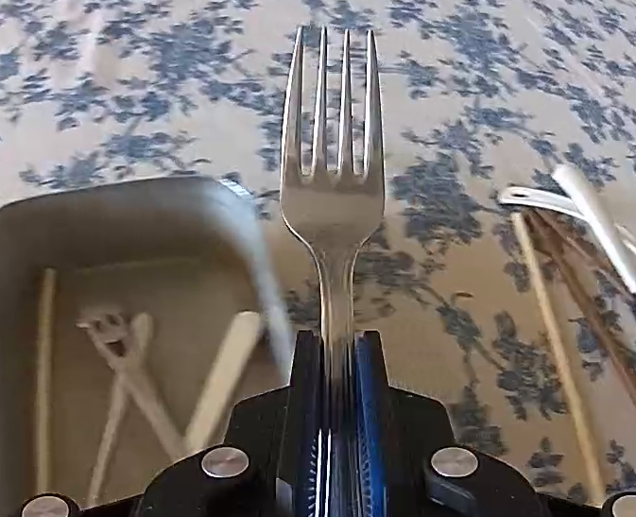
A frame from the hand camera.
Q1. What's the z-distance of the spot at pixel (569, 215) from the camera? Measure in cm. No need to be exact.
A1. 33

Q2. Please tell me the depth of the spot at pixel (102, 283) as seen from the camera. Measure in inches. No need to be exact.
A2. 10

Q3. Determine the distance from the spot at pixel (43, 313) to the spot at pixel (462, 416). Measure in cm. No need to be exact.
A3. 20

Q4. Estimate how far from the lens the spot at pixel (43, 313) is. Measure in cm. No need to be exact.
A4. 25

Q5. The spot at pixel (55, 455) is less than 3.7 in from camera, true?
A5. no

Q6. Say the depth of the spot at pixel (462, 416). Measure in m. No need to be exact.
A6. 0.24

